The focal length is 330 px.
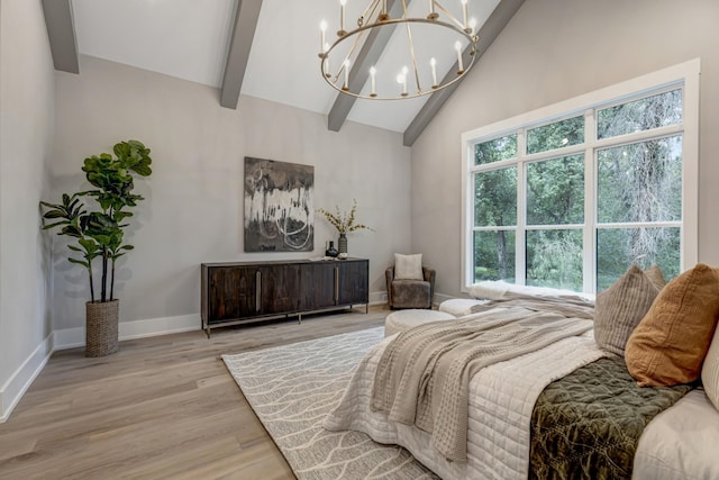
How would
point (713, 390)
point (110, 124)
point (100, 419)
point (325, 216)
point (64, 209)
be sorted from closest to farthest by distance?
point (713, 390) < point (100, 419) < point (64, 209) < point (110, 124) < point (325, 216)

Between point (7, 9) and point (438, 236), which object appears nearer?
point (7, 9)

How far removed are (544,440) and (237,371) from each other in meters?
2.41

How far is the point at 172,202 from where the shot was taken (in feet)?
13.3

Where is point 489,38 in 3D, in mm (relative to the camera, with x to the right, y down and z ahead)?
(1787, -2770, 4594)

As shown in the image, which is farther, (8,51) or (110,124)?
(110,124)

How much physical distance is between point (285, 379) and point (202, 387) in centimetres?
63

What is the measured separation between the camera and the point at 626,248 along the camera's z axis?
360 centimetres

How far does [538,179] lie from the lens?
4.40m

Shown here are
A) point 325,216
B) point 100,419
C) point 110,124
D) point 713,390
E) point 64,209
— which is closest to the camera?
point 713,390

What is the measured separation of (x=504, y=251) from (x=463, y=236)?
638 millimetres

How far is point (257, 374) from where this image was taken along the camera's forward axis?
279 cm

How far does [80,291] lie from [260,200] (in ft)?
7.26

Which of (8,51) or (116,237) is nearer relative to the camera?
(8,51)

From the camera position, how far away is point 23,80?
8.30 ft

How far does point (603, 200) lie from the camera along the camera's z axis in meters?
3.77

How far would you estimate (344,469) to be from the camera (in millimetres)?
1677

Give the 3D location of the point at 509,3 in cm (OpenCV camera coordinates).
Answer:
(194, -306, 432)

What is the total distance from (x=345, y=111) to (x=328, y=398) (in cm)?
402

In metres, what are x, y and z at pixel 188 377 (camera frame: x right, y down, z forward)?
(-1.43, 1.14, 2.78)

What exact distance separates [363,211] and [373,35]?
2530 millimetres

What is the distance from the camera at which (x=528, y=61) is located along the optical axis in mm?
4277

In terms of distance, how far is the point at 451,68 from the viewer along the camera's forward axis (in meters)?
5.05
